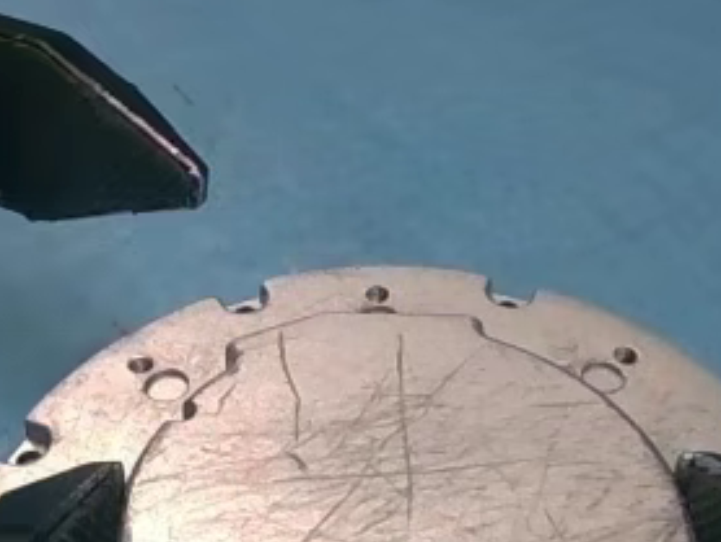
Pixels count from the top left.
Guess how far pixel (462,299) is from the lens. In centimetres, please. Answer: 12.9
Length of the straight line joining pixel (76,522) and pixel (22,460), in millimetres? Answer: 26
